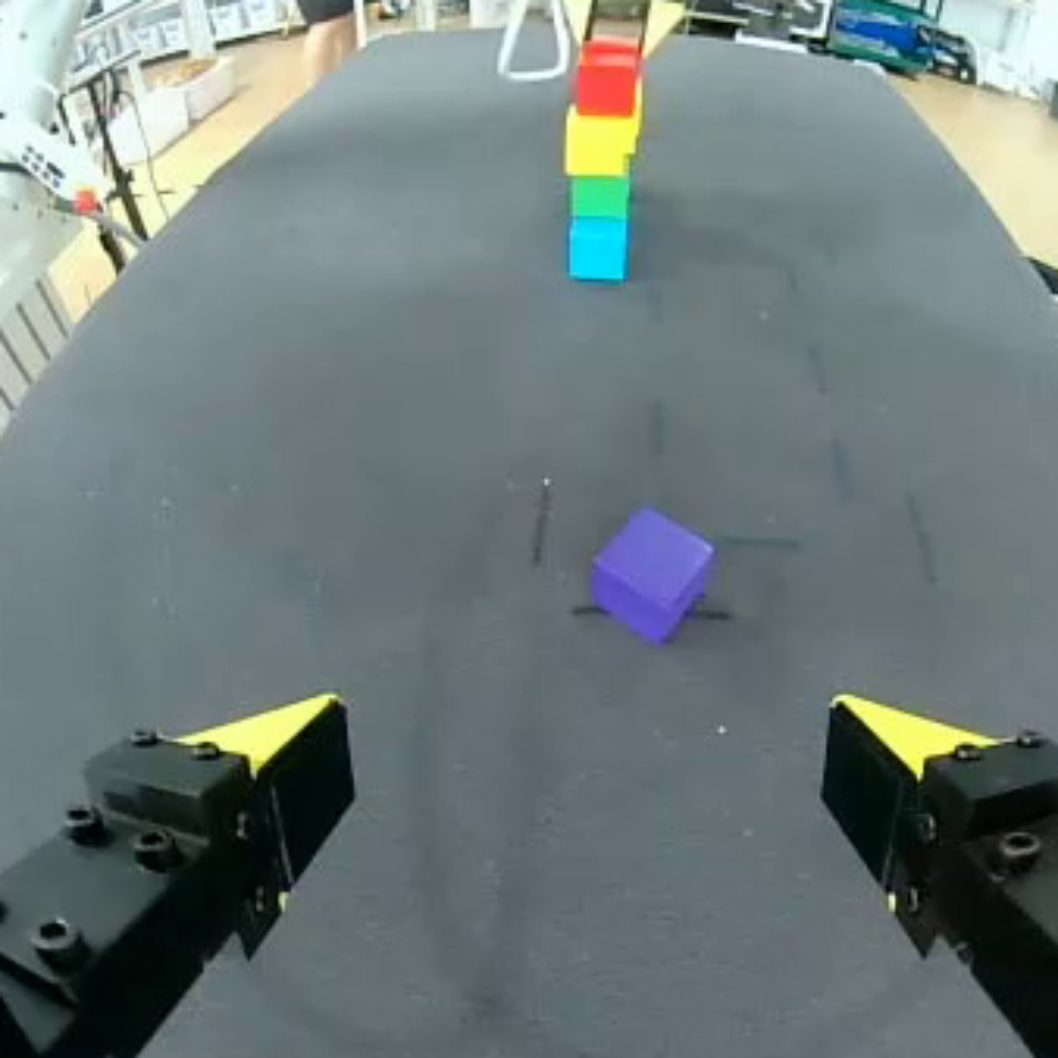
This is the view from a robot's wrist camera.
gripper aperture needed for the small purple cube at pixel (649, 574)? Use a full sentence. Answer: The small purple cube at pixel (649, 574) is approximately 34 millimeters in width.
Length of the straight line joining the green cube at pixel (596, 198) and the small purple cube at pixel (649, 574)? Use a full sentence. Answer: As the crow flies, the green cube at pixel (596, 198) to the small purple cube at pixel (649, 574) is 215 millimeters.
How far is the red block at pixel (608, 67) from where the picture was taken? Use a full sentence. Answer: The red block at pixel (608, 67) appears at a camera distance of 285 millimeters.
